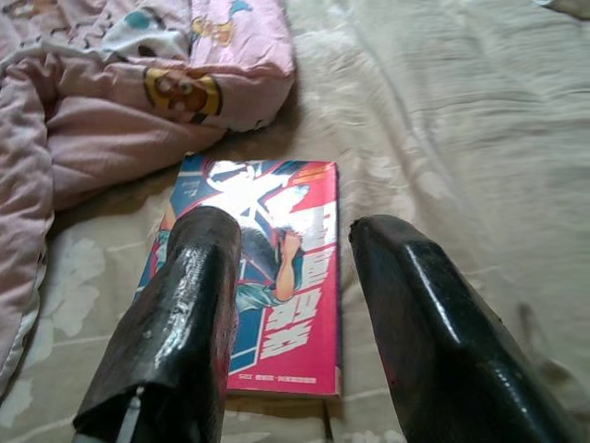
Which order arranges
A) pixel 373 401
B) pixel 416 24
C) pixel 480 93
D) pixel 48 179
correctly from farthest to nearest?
pixel 416 24, pixel 480 93, pixel 48 179, pixel 373 401

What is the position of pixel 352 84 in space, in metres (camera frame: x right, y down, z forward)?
(0.067, -0.160, 0.431)

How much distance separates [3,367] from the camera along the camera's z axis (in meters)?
0.25

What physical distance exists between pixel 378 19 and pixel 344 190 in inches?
13.55

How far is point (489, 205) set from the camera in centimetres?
31.3

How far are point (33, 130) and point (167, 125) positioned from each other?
0.361 ft

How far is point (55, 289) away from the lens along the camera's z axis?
292mm

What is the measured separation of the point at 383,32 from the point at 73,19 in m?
0.48

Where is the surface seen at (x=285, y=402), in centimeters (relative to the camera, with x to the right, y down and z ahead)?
(-0.6, 11.0, 22.6)

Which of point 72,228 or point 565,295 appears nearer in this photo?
point 565,295

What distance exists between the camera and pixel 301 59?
18.75 inches

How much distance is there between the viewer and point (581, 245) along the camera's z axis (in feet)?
0.92

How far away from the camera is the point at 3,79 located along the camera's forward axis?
1.054ft

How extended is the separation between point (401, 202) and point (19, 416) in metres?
0.31

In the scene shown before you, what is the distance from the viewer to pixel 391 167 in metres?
0.34

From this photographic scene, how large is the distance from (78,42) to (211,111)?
32.8 centimetres

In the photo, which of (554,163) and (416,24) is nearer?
(554,163)

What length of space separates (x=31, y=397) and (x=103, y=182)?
7.02 inches

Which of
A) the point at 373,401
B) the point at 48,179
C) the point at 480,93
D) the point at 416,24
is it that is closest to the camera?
the point at 373,401

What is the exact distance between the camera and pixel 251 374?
231 mm

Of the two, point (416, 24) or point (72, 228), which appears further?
point (416, 24)

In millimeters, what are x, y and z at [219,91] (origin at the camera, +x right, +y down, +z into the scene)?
(-72, -124, 353)

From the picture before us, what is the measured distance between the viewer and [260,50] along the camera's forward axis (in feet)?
1.45
